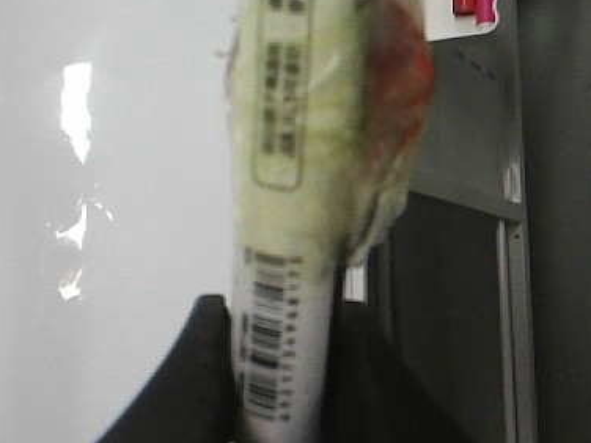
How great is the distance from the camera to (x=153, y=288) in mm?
399

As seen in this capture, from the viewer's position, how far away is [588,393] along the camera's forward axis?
1.17 metres

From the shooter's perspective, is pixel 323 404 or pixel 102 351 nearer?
pixel 323 404

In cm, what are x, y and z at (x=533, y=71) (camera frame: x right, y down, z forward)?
(38.4, -24.2, 123.9)

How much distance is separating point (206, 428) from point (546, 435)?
47.79 inches

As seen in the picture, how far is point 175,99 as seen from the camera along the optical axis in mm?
412

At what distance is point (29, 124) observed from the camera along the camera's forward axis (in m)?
0.38

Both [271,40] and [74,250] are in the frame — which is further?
[74,250]

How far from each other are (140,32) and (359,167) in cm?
34.7

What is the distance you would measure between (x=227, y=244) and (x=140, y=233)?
1.83 inches

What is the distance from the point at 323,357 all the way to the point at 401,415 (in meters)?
0.02

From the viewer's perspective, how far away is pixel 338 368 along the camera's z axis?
0.10 metres

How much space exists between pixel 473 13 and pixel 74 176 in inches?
13.23

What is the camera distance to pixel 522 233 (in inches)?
32.05

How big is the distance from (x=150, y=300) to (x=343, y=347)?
310mm

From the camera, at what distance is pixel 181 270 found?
1.331 feet

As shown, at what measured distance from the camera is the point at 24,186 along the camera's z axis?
14.92 inches

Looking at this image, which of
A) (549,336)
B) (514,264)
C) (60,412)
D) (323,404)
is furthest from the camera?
(549,336)

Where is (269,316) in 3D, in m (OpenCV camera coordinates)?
(-0.003, 0.011, 0.094)

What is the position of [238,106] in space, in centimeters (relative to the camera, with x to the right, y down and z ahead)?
(-0.6, -1.3, 8.6)

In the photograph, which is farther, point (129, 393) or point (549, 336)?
point (549, 336)

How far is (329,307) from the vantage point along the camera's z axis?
0.315ft

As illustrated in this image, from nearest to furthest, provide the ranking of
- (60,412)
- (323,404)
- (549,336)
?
1. (323,404)
2. (60,412)
3. (549,336)
